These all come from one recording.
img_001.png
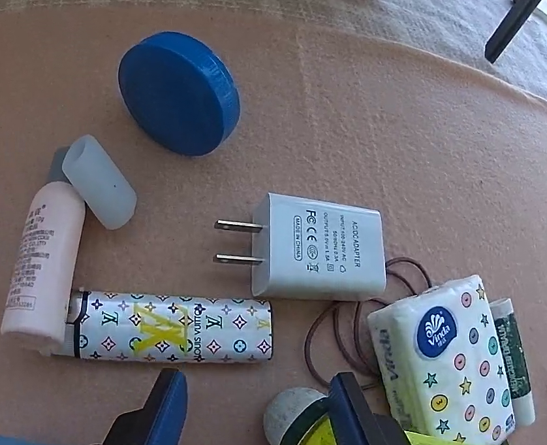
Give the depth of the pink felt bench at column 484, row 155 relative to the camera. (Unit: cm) 23.0 cm
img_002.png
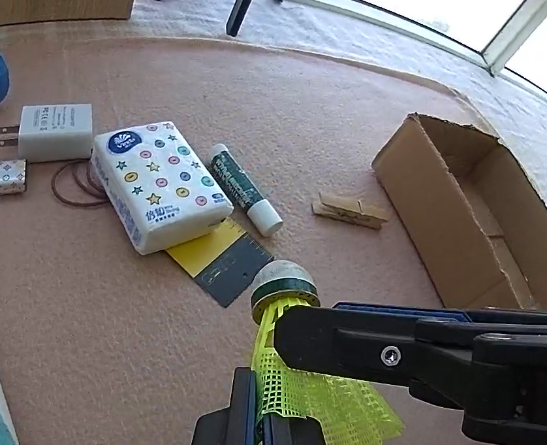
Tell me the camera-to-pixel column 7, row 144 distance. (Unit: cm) 20.5 cm
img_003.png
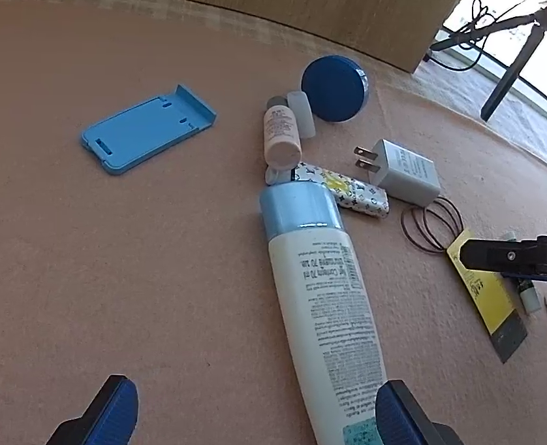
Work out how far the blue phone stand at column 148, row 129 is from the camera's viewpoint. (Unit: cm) 22.0 cm
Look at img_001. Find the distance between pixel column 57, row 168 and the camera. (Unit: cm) 12.6 cm
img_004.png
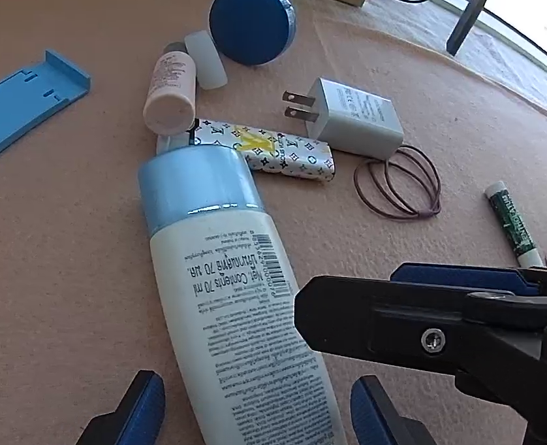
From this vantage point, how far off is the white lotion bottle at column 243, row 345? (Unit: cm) 11.0 cm
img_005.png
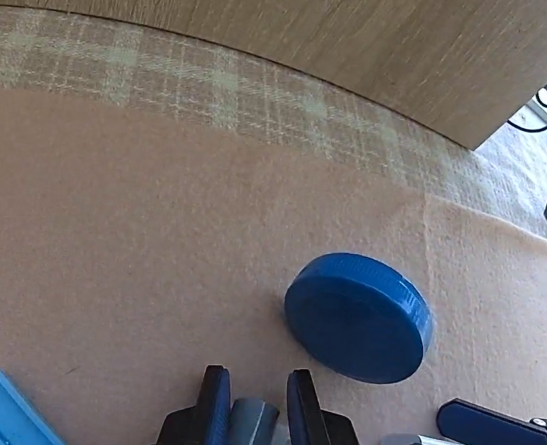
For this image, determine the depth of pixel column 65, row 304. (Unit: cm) 11.0 cm
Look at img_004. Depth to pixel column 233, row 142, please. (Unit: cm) 17.3 cm
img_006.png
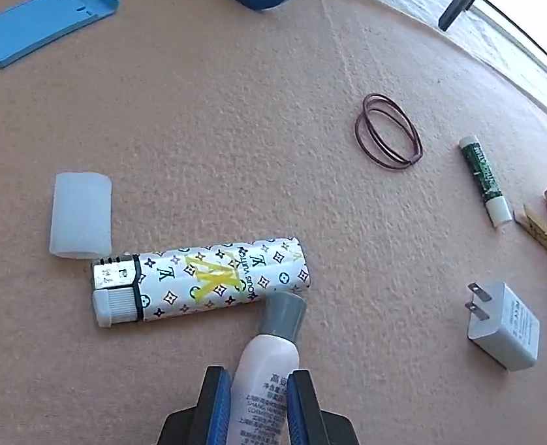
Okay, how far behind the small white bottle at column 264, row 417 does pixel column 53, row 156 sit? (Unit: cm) 2.7 cm
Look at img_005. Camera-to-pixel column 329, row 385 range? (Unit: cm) 14.0 cm
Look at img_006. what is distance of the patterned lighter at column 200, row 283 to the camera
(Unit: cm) 13.6 cm
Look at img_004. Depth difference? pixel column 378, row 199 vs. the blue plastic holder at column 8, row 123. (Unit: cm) 6.1 cm
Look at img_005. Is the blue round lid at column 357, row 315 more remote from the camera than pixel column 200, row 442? yes
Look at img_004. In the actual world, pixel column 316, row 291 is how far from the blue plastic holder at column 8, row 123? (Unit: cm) 14.7 cm
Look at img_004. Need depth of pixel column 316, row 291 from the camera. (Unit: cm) 9.6 cm
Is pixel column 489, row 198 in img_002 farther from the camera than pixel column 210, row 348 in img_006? yes
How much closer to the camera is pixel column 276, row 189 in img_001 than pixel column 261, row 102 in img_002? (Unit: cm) 17.6 cm
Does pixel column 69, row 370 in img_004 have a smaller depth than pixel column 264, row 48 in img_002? yes
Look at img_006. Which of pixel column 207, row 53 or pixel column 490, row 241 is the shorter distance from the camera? pixel column 207, row 53
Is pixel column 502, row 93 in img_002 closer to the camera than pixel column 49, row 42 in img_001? no
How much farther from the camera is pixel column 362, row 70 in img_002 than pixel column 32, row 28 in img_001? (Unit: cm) 32.9 cm
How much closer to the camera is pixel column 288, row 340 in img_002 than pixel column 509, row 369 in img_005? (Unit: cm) 7.9 cm
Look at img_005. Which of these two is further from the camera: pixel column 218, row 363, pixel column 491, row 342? pixel column 491, row 342
